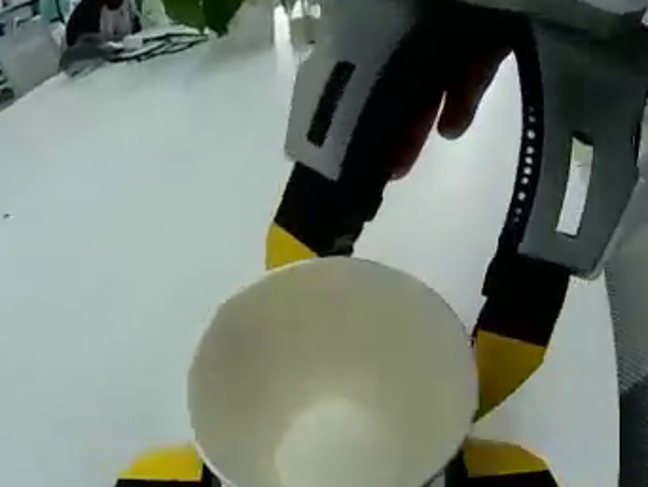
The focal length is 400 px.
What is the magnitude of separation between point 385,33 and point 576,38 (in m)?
0.050

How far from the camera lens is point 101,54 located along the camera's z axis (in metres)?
0.830

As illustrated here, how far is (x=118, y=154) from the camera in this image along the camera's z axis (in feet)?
1.439

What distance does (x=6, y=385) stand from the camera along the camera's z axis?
21.0 cm

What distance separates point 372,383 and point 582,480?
15.2 centimetres

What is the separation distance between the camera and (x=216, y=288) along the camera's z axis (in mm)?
269

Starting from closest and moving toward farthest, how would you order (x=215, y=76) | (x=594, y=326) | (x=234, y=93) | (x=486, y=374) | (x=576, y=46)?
(x=576, y=46) → (x=486, y=374) → (x=594, y=326) → (x=234, y=93) → (x=215, y=76)

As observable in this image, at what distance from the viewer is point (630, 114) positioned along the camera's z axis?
0.070m

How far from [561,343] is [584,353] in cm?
1.8

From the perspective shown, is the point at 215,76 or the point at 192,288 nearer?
the point at 192,288

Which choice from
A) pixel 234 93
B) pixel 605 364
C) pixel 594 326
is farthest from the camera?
pixel 234 93

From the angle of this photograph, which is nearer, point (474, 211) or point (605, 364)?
point (605, 364)

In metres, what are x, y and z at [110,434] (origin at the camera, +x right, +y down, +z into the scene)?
(-0.124, 0.110, 0.190)

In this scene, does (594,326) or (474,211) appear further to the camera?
(474,211)

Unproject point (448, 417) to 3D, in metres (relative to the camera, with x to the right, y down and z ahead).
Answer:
(0.031, 0.044, 0.091)

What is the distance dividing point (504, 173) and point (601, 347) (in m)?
0.197

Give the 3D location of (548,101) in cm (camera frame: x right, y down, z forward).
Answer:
(5.3, -3.4, 8.0)

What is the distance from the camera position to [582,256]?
0.088 m

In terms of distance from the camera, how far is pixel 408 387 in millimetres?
108

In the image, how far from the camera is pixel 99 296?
0.269m

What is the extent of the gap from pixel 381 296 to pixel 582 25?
0.090 meters

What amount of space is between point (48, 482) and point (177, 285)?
166 millimetres

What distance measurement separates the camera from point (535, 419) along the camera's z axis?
18.3cm
